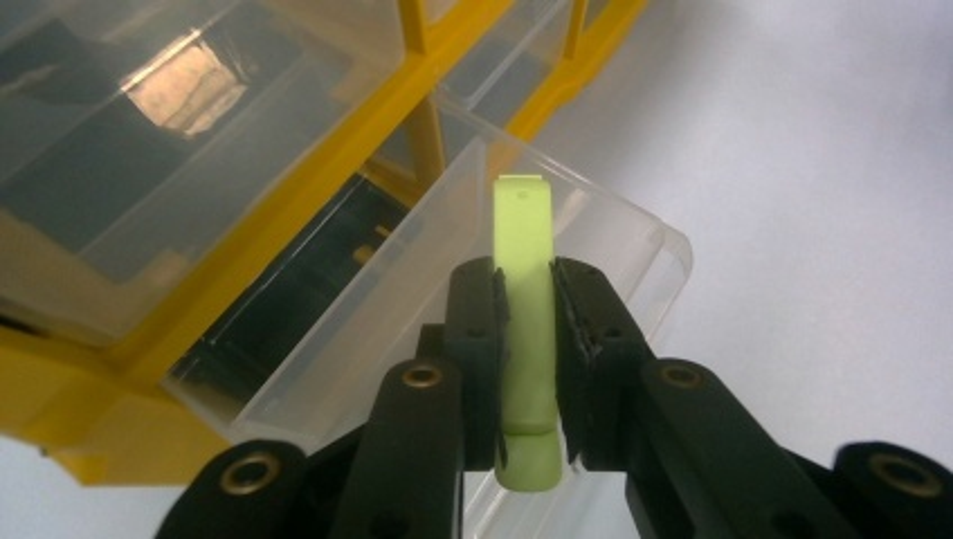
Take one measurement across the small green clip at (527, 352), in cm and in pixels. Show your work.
True size ~ 5.7 cm
Endpoints: (526, 176), (529, 490)
Size in pixels = sqrt((529 - 526)**2 + (490 - 176)**2) = 314 px
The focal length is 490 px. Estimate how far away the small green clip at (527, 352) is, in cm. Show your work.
Distance = focal length * true size / size in pixels = 490 * 5.7 / 314 = 8.9 cm
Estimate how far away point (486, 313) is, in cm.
7.7
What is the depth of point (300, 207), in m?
0.14
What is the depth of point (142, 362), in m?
0.11
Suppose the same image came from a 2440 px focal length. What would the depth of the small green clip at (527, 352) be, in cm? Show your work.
Distance = focal length * true size / size in pixels = 2440 * 5.7 / 314 = 44.3 cm
